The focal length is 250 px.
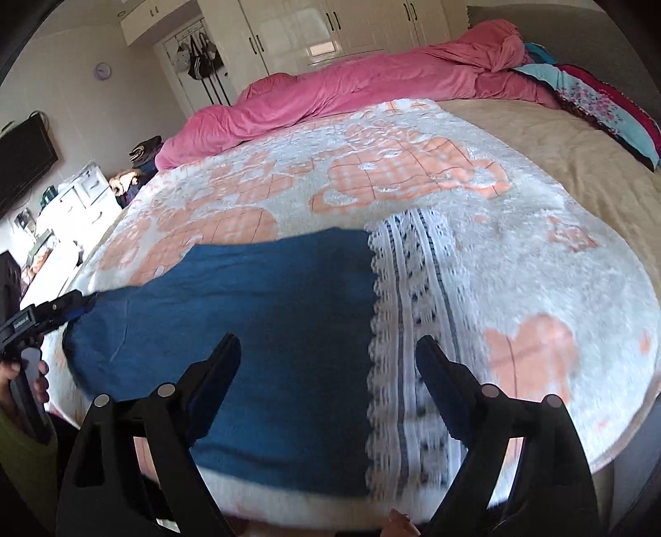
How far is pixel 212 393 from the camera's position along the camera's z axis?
7.7 centimetres

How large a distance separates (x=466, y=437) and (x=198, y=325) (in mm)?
221

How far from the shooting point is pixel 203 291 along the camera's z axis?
0.24 metres

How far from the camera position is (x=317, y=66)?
192.1 cm

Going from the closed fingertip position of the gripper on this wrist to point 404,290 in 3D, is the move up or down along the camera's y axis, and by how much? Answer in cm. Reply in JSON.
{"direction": "up", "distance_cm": 2.5}

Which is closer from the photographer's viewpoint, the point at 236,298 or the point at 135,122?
the point at 236,298

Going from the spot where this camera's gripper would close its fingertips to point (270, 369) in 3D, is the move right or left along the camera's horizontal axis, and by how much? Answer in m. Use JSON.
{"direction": "left", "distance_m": 0.041}

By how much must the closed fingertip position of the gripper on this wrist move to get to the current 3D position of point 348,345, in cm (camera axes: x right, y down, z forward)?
(1.1, 0.9, 2.7)

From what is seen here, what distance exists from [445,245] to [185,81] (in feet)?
12.29

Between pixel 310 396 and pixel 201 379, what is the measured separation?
0.271ft

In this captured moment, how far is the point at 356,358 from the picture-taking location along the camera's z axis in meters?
0.15

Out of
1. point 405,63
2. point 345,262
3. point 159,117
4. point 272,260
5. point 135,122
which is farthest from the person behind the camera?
point 159,117

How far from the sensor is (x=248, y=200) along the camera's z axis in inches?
14.73

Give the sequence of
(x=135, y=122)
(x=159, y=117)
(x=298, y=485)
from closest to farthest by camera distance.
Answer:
(x=298, y=485)
(x=135, y=122)
(x=159, y=117)

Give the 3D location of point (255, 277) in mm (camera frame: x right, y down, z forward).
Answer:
(-68, 5, 229)

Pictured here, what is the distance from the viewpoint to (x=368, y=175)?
320mm

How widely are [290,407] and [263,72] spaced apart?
283.9 centimetres

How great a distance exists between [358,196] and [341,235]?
93mm

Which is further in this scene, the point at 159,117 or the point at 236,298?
the point at 159,117

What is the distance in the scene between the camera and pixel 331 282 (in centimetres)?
19.5

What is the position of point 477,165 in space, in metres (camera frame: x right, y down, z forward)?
(0.192, -0.138, 0.264)

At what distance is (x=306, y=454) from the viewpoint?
11.7 centimetres

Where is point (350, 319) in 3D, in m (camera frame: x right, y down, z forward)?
(0.015, 0.031, 0.168)

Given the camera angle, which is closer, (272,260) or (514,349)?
(514,349)

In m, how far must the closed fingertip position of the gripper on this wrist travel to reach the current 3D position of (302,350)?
0.04

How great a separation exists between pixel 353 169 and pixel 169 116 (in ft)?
10.76

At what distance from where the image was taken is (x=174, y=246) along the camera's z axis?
35.8cm
